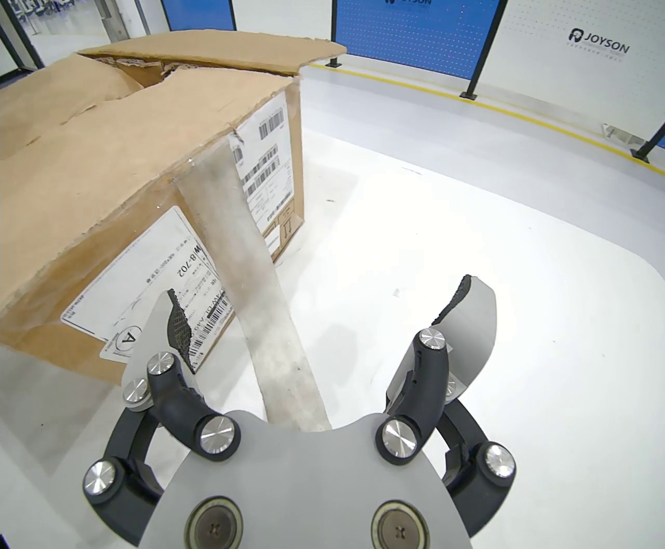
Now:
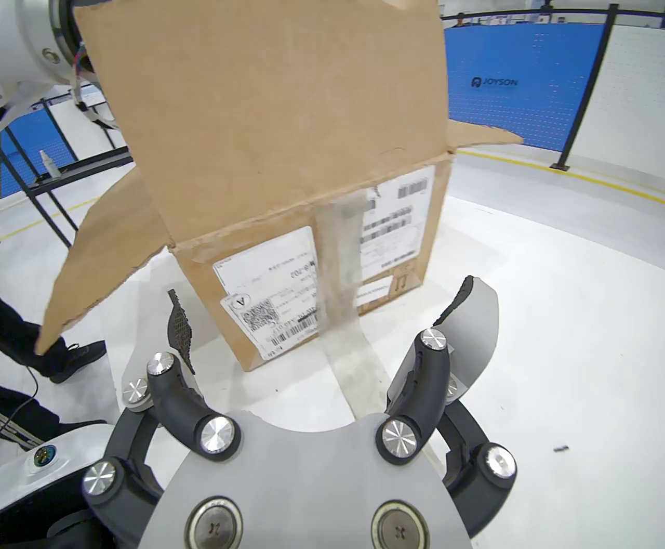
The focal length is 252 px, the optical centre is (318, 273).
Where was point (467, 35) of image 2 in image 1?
out of view
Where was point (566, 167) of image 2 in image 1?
[474, 96]
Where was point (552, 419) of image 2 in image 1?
[492, 428]
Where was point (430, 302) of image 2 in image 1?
[362, 304]
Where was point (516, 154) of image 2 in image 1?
[426, 81]
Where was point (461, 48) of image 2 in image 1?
out of view
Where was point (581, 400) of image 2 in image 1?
[517, 397]
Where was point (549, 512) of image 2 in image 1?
[495, 533]
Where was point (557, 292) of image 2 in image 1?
[487, 269]
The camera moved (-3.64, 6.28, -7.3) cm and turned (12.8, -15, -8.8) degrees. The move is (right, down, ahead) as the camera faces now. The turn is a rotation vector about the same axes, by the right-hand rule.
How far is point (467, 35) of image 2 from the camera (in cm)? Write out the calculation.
In image 1: out of view, so can't triangulate
Estimated depth ≈ 201.3 cm
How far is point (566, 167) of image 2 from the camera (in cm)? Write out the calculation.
In image 1: (474, 96)
Lens distortion: too large to triangulate
Estimated depth ≈ 193.3 cm
